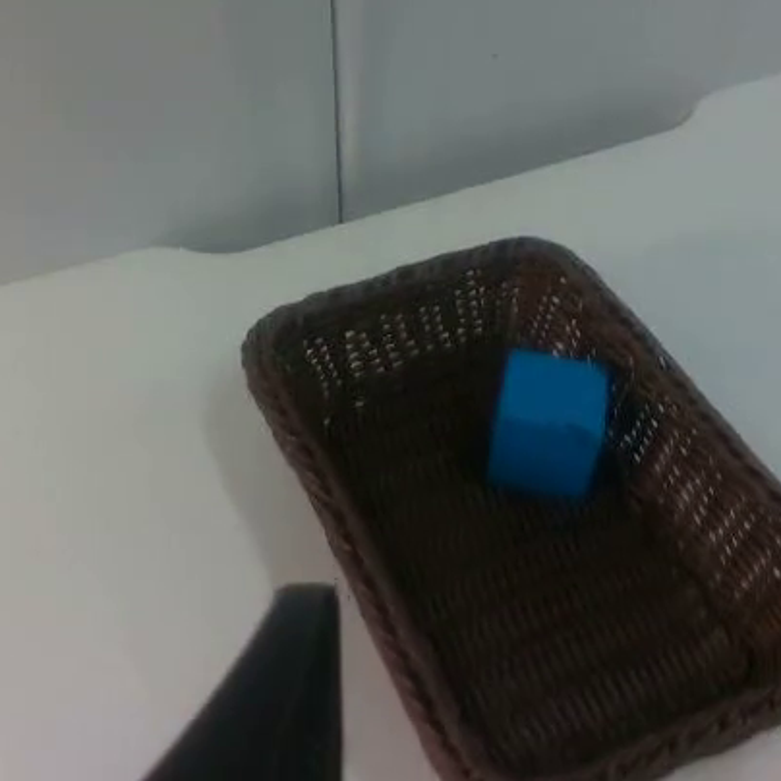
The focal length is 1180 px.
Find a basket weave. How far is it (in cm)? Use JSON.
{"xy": [617, 635], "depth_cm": 53.8}
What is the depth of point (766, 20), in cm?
85.3
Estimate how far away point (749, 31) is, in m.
0.855
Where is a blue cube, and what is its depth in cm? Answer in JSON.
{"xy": [548, 437], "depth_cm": 55.9}
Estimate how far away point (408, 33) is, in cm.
72.1
